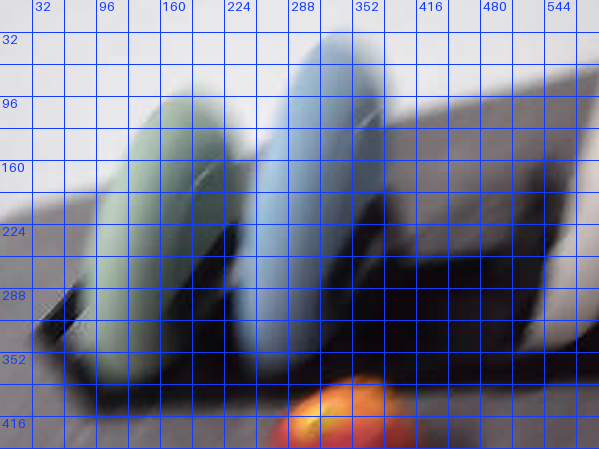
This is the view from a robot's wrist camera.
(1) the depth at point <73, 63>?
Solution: 39.0 inches.
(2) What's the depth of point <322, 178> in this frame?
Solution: 18.0 inches.
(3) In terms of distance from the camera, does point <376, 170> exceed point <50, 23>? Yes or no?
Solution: No.
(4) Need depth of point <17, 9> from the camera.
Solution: 38.4 inches.
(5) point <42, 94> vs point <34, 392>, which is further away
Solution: Point <42, 94>.
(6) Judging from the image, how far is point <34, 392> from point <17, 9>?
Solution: 17.5 inches.
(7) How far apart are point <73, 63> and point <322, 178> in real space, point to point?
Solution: 23.8 inches.
